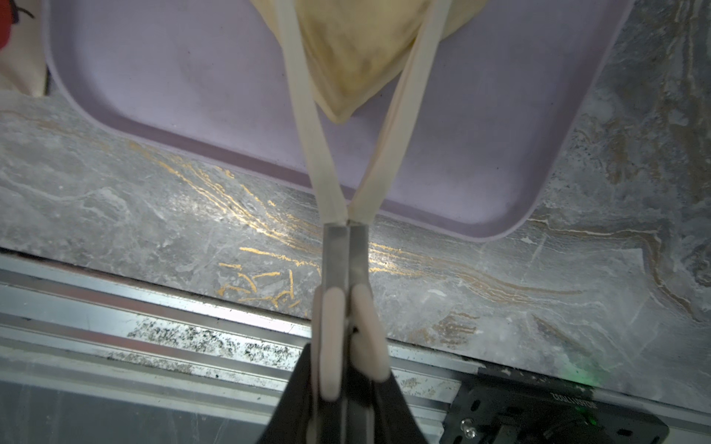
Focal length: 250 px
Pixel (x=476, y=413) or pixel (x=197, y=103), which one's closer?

pixel (x=197, y=103)

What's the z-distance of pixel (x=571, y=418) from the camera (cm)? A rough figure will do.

20

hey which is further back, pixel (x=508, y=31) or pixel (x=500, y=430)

pixel (x=500, y=430)

